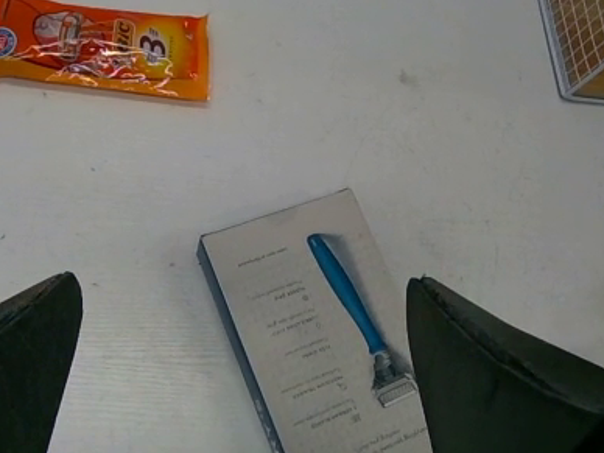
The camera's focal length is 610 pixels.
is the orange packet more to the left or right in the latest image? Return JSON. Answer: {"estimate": "left"}
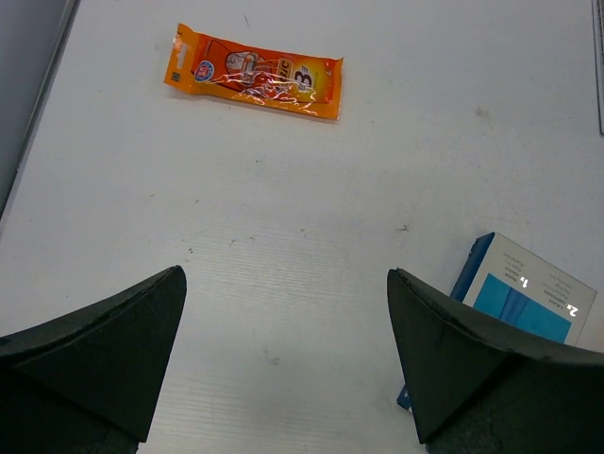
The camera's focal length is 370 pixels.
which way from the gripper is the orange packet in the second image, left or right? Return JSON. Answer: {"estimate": "left"}
